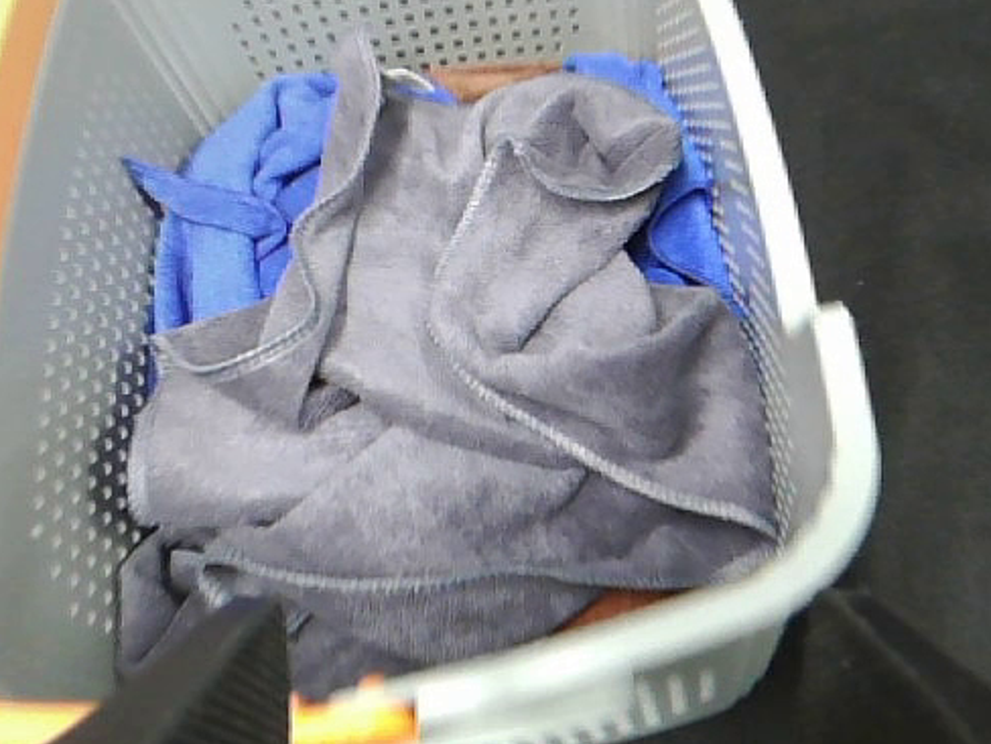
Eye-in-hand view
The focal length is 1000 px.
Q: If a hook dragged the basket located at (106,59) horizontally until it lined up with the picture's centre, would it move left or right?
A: right
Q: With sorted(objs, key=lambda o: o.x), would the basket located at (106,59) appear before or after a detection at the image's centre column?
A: before
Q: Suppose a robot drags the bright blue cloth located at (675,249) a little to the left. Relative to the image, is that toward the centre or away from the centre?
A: toward the centre
